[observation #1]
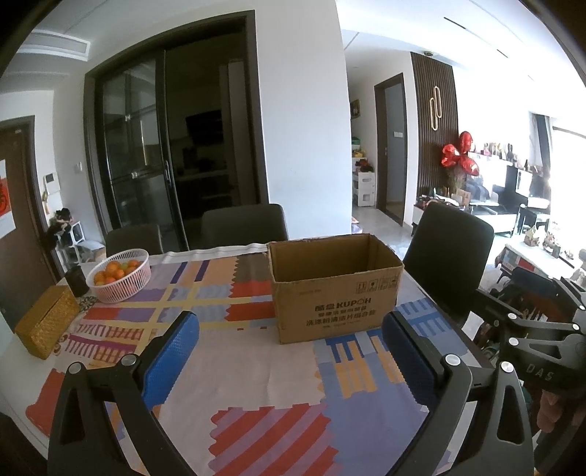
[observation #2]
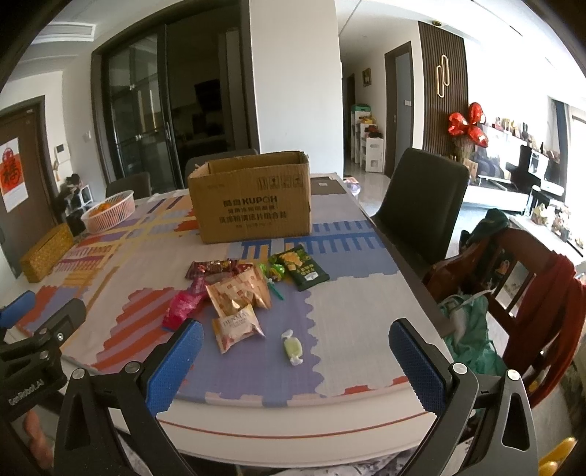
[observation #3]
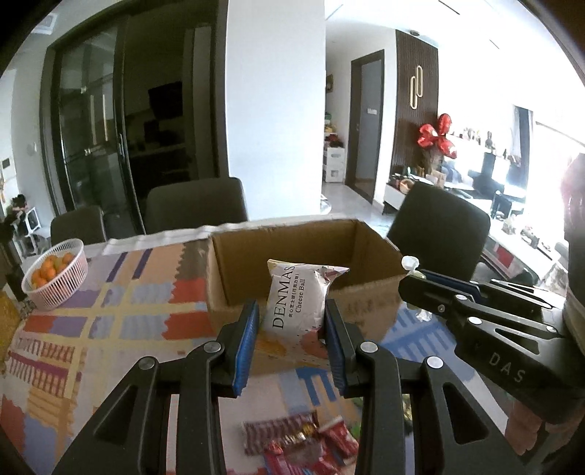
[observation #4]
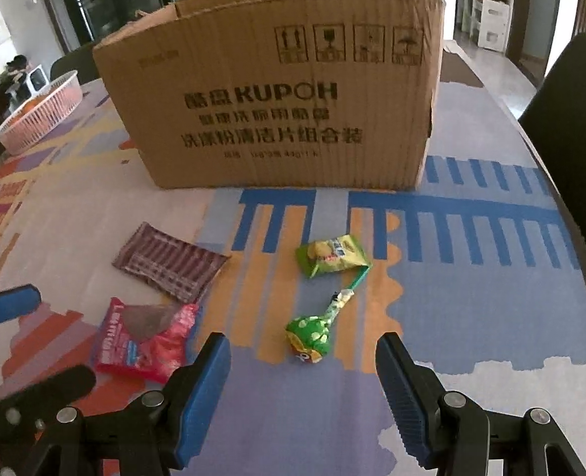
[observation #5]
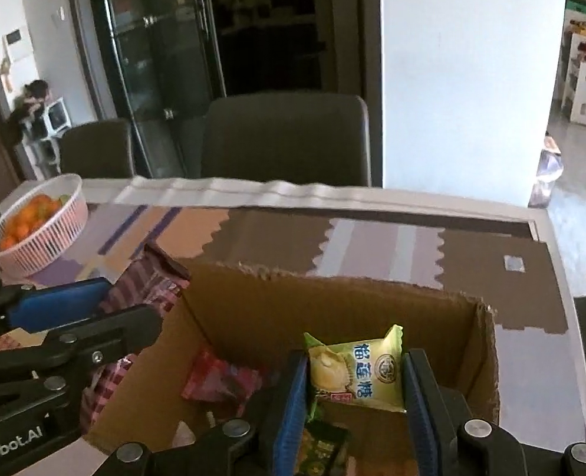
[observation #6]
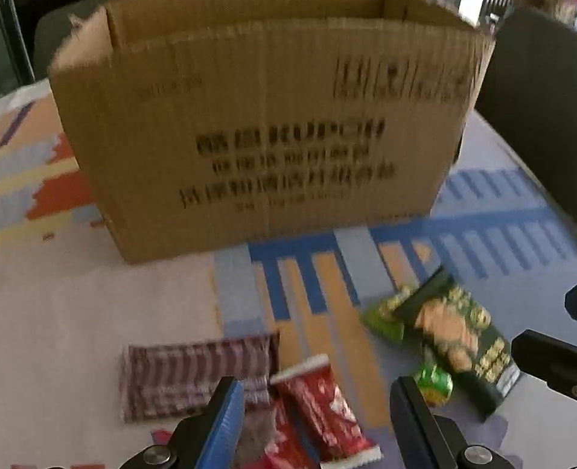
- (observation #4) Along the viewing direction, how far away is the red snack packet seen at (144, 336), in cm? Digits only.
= 16.9
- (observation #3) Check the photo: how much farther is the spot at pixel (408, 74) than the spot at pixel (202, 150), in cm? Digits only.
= 29.9
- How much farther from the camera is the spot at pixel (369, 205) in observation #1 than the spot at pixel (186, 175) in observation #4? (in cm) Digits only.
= 341.7
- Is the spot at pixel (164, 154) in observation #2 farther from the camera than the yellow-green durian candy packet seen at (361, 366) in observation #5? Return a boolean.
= true
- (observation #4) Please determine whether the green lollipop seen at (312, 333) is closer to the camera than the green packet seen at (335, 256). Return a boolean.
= true
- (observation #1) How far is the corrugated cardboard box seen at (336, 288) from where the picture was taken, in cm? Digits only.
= 35.0
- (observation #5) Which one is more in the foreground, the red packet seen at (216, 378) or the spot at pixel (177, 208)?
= red packet seen at (216, 378)
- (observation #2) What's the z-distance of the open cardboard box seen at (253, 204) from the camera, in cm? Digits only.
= 40.9
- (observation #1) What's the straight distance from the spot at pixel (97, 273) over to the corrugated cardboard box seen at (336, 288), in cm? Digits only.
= 75.1
